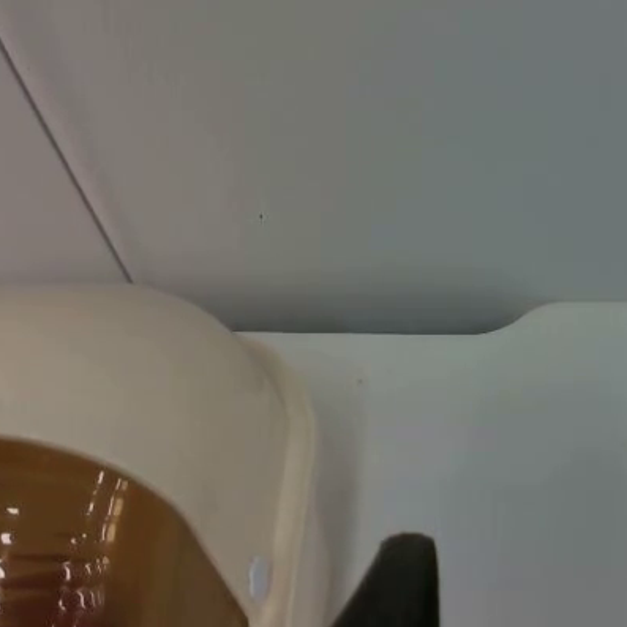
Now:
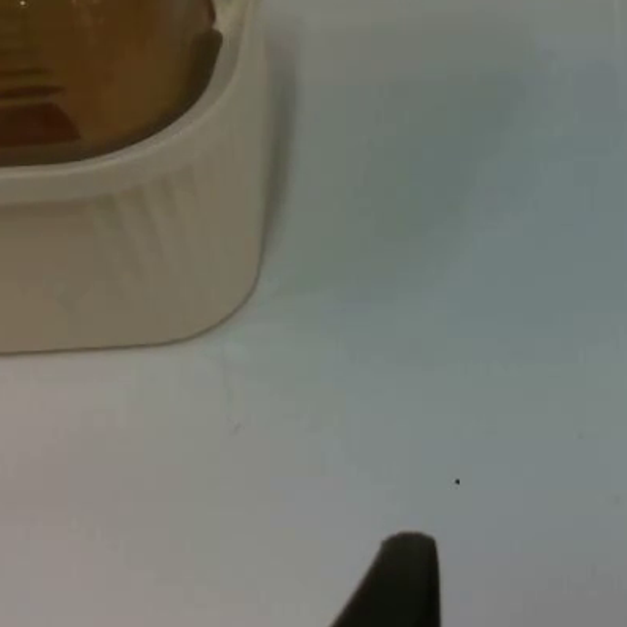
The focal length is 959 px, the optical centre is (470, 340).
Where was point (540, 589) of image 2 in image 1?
out of view
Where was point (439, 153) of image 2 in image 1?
[518, 613]
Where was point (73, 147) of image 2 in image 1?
out of view
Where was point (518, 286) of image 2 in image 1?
out of view
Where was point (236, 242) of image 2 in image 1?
out of view
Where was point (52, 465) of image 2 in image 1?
out of view
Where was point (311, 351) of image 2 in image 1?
out of view
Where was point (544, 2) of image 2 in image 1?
out of view
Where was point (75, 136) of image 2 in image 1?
out of view
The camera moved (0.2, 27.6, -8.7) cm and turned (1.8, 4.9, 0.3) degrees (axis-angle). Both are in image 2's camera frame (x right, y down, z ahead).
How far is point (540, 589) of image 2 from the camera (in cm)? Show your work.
Same point in image 1: out of view, so can't triangulate
Estimated depth ≈ 40.5 cm
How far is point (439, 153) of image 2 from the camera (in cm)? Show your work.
Same point in image 1: (518, 613)
Lens distortion: small
Without the rotation = (518, 613) rotated by (-1.8, -4.9, -0.3) degrees = (438, 646)
Shift in y = 646 - 153 = 493 px
Pixels from centre = 646 - 340 = 306 px
Depth = (focal length * move down - pixels from centre * move ahead) / shift = (959 * 27.6 - 306 * (-8.7)) / 493 = (26468.4 - (-2662.2)) / 493 = 29130.6 / 493 = 59.1 cm
